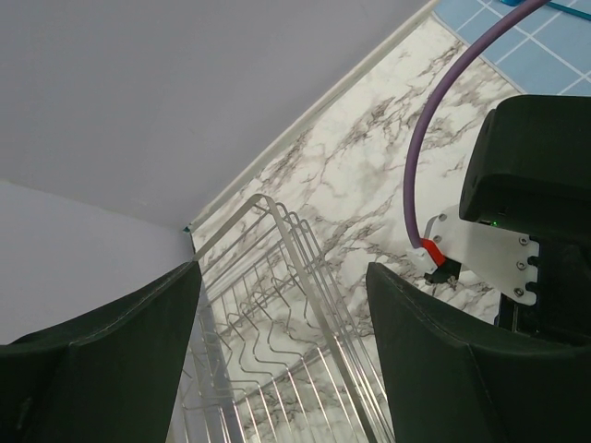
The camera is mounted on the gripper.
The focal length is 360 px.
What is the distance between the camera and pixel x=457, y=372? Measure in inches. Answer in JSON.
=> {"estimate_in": 2.6}
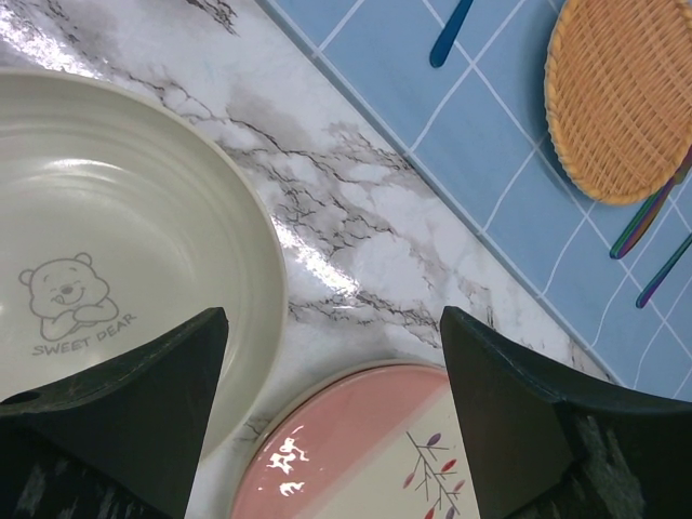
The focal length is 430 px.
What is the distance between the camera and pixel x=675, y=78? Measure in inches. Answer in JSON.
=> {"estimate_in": 13.8}
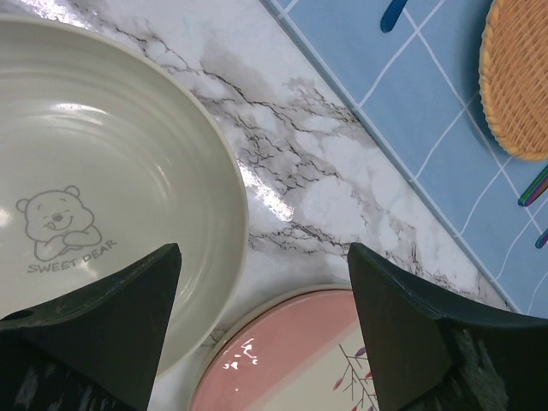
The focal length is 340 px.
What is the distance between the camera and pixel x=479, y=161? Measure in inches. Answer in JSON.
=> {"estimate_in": 12.3}
